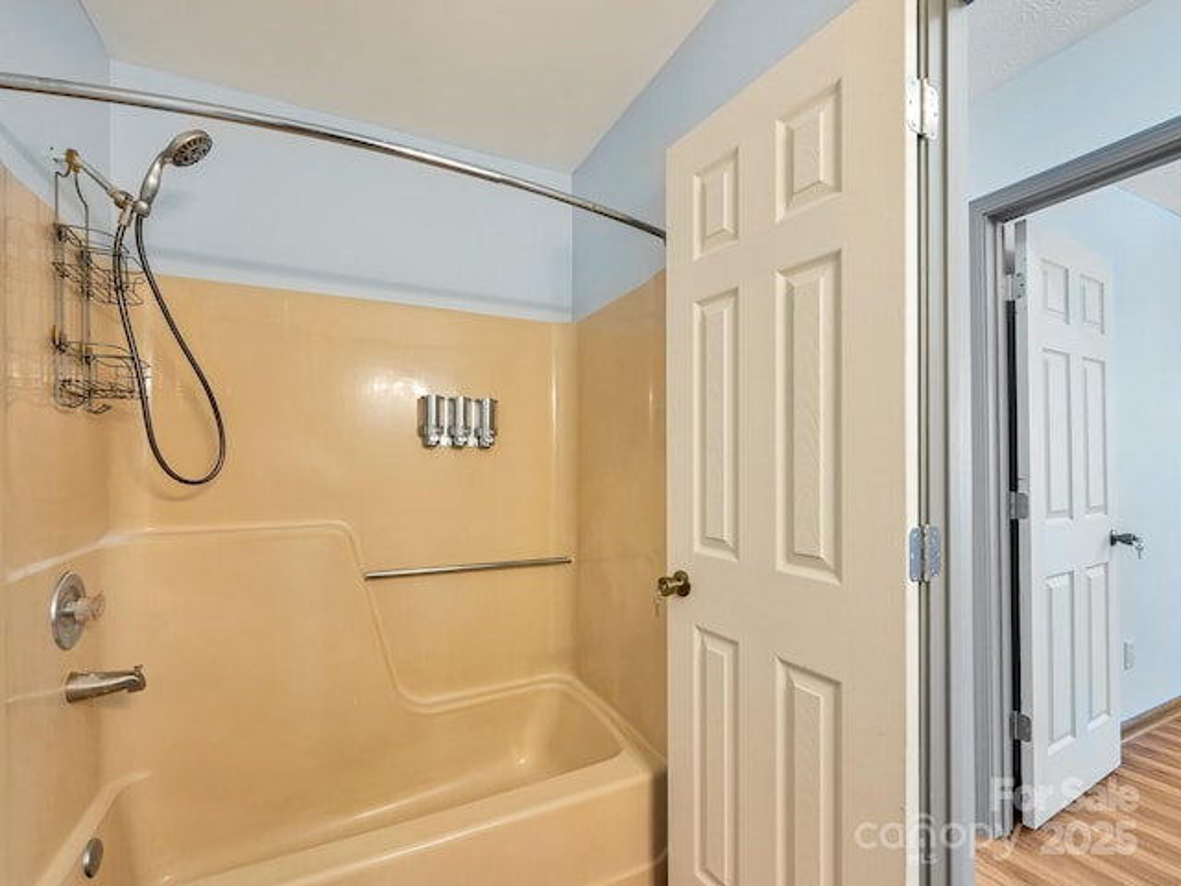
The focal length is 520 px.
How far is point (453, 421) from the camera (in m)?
1.888
